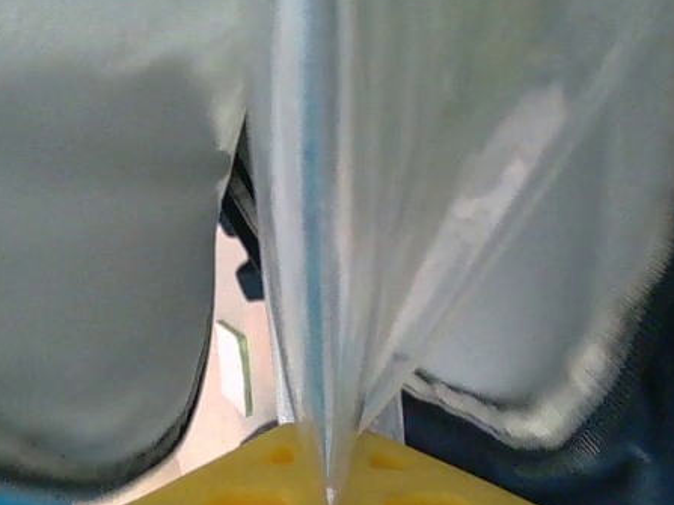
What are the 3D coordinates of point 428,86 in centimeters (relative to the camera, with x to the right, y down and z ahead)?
(2.5, -4.5, 16.1)

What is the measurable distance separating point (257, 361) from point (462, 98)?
1.240 feet

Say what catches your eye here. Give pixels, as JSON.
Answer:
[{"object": "clear plastic pouch", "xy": [346, 112]}]

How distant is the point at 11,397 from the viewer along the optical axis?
0.151 metres

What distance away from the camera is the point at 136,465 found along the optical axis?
177 millimetres

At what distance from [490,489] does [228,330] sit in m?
0.479

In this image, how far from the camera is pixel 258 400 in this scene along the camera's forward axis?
1.695 ft

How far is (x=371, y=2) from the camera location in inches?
5.97

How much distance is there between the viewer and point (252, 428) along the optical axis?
538 mm

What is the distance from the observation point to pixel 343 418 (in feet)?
0.278

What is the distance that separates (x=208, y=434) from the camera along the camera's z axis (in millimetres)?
645

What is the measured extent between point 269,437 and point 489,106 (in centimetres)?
11.9

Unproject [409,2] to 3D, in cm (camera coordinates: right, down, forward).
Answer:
(1.9, -6.5, 15.3)

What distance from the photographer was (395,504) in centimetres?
7.1

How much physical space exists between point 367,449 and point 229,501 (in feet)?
0.068
